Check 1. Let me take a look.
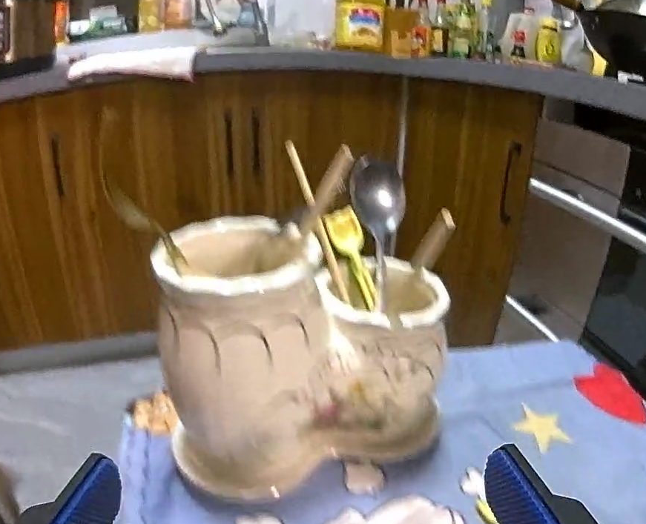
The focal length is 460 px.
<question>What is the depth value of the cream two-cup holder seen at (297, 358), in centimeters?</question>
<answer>about 21.5 centimetres</answer>
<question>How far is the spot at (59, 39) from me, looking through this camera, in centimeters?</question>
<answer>about 123.1 centimetres</answer>
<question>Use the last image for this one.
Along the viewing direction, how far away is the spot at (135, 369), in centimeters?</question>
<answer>about 114.2 centimetres</answer>
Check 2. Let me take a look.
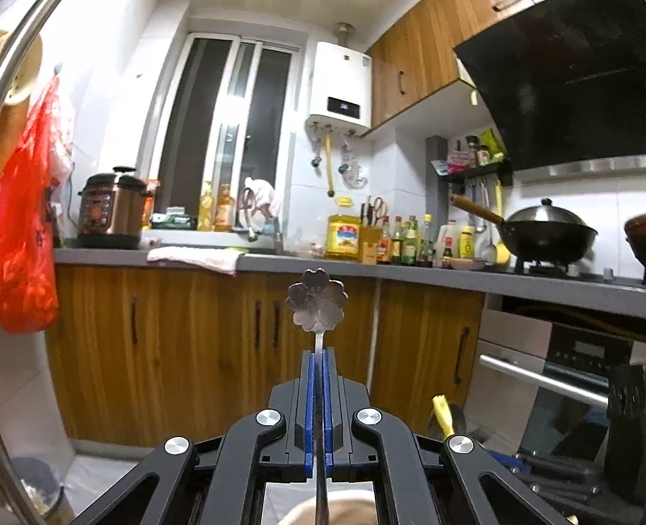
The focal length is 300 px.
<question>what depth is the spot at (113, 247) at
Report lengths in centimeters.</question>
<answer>about 82.4 centimetres</answer>
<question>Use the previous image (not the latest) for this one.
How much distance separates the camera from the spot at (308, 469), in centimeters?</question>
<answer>about 25.4 centimetres</answer>
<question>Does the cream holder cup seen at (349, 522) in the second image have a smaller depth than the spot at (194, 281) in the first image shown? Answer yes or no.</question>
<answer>yes</answer>
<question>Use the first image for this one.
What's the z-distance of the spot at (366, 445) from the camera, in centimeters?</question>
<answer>about 27.0 centimetres</answer>
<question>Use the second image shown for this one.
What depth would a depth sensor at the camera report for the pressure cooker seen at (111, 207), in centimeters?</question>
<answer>about 80.3 centimetres</answer>
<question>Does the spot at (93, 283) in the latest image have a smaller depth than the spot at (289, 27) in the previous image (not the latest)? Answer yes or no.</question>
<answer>yes</answer>
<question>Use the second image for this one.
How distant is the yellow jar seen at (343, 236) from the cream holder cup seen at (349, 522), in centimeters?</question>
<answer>about 133.7 centimetres</answer>
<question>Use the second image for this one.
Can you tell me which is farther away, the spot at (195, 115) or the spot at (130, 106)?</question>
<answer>the spot at (195, 115)</answer>
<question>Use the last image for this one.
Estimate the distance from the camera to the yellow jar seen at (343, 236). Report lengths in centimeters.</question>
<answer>about 142.7 centimetres</answer>
